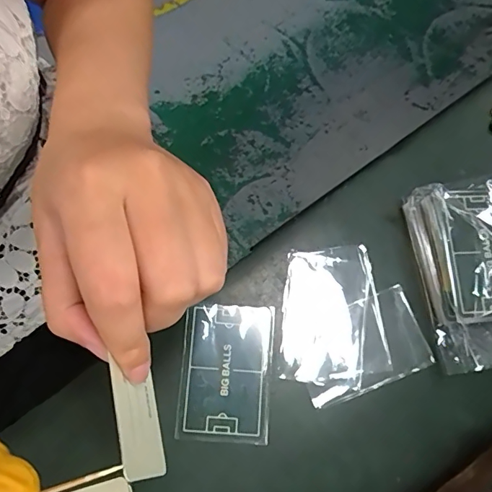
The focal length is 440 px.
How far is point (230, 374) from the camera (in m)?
0.28
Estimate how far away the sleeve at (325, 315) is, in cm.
29.8
